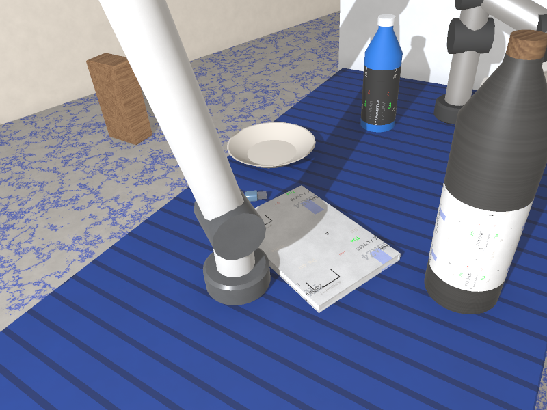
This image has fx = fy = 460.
is the camera less than 250 centimeters away from the point at (27, 255)
Yes or no?
Answer: yes
Depth comparison between the book located at (320, 247) and the point at (239, 147): which is farther?
Answer: the point at (239, 147)
Which sits in front relative to the camera, the point at (219, 216) or the bottle located at (381, 78)?
Answer: the point at (219, 216)
